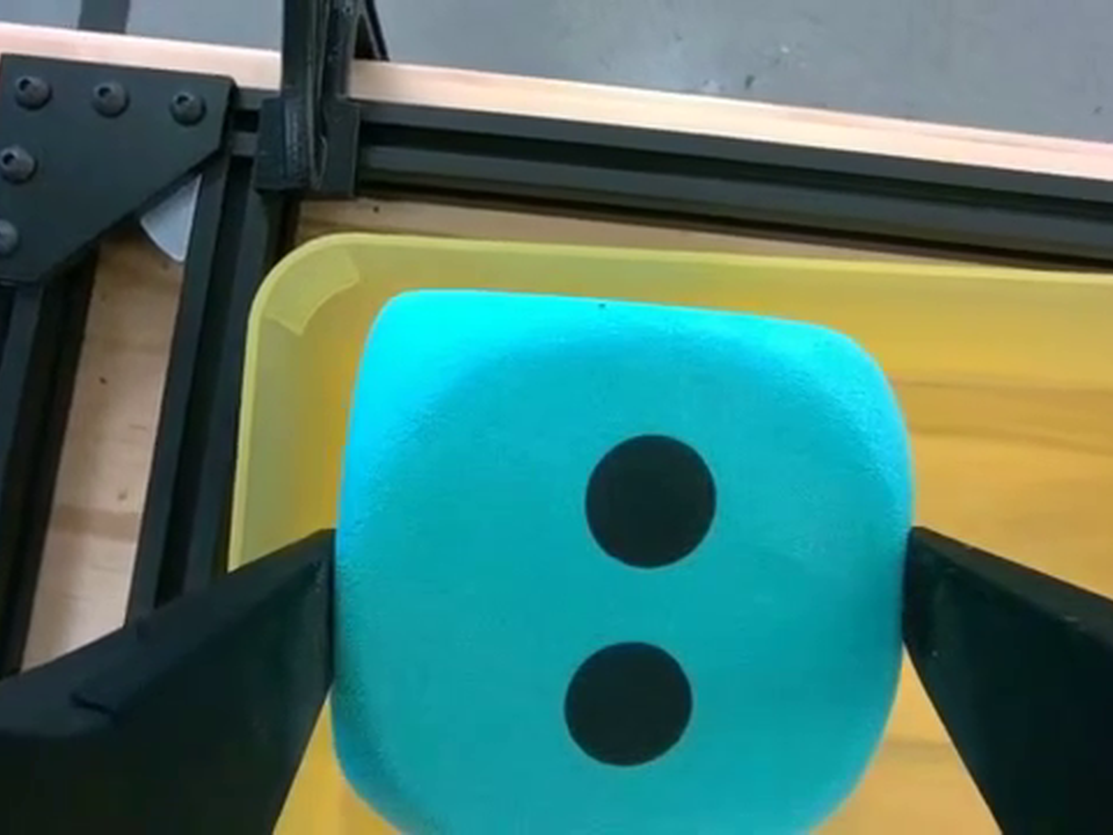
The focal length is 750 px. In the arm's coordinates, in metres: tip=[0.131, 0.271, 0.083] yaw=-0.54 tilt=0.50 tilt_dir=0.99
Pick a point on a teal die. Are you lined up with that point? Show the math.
Teal die: at (620, 583)
Spot straight below the gripper: (625, 555)
Offset right in the image ≈ -0.003 m
Offset up in the image ≈ -0.003 m
Image right, in the arm's axes = (cos(yaw), sin(yaw)) = (cos(-0.54), sin(-0.54)) = (0.858, -0.514)
Image up, in the arm's axes = (-sin(yaw), cos(yaw)) = (0.514, 0.858)
Move = offset right * image right + offset up * image up = -0.003 * (0.858, -0.514) + (-0.003) * (0.514, 0.858) = (-0.004, -0.001) m
Goal = tip + move = (0.131, 0.271) + (-0.004, -0.001) = (0.127, 0.270) m
Length of the move = sqrt((-0.004)^2 + (-0.001)^2) = 0.004 m
Lined up (within 0.02 m)? 0.004 < 0.02, so yes
